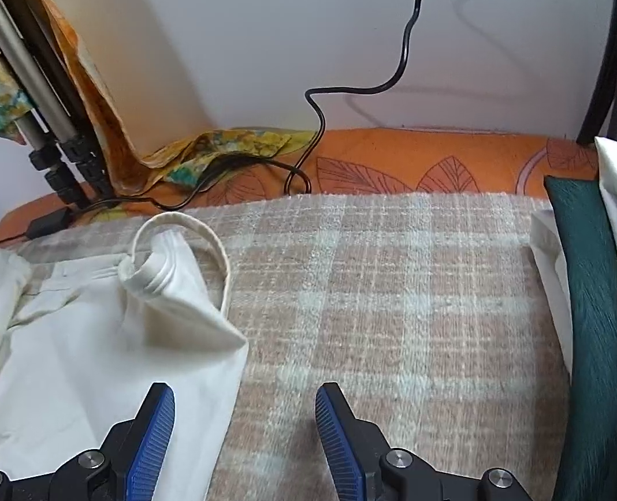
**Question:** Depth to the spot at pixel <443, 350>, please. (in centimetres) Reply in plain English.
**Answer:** The spot at pixel <443, 350> is at a depth of 13.2 cm.

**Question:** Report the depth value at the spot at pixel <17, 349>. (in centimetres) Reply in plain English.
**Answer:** The estimated depth of the spot at pixel <17, 349> from the camera is 17.6 cm.

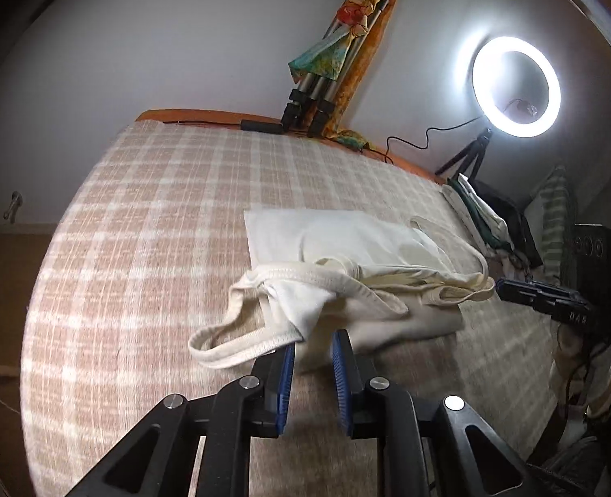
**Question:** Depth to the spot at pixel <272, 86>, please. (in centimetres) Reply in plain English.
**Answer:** The spot at pixel <272, 86> is at a depth of 37.3 cm.

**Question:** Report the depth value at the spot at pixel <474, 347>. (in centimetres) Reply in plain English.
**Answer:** The estimated depth of the spot at pixel <474, 347> from the camera is 22.5 cm.

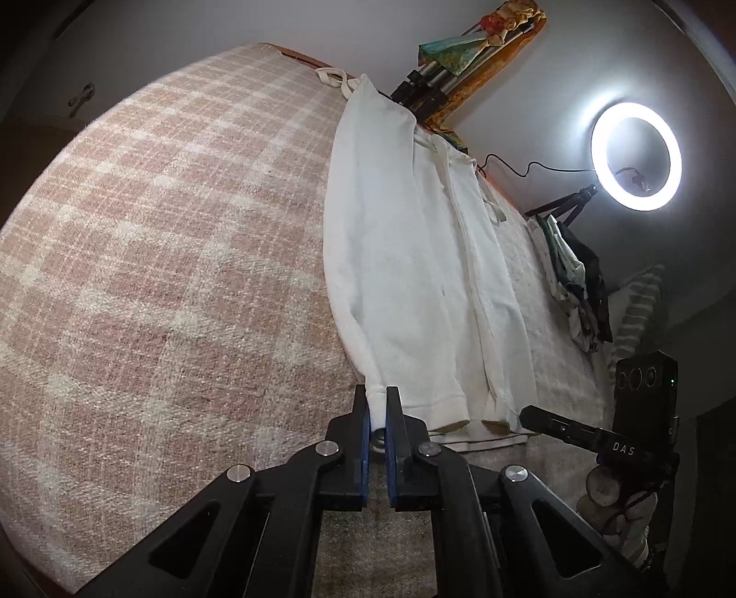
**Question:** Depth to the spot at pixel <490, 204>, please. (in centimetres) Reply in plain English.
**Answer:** The spot at pixel <490, 204> is at a depth of 35.9 cm.

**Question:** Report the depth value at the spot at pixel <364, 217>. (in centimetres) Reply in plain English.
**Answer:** The estimated depth of the spot at pixel <364, 217> from the camera is 18.4 cm.

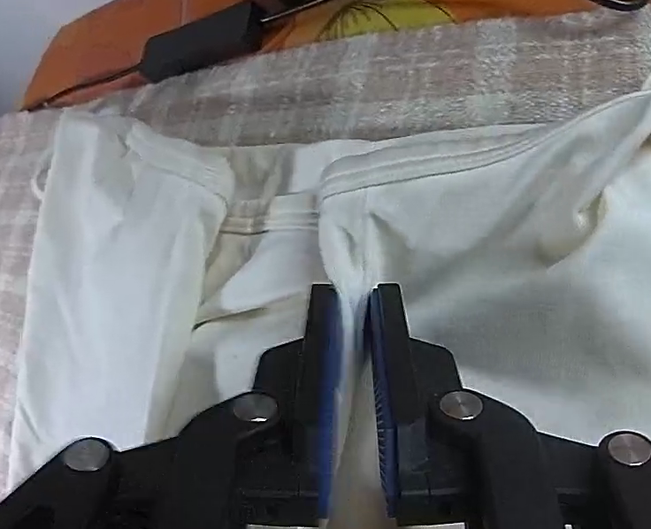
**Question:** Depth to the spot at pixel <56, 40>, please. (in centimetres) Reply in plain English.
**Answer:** The spot at pixel <56, 40> is at a depth of 35.6 cm.

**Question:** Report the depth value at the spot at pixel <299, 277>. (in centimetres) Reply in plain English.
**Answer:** The estimated depth of the spot at pixel <299, 277> from the camera is 14.7 cm.

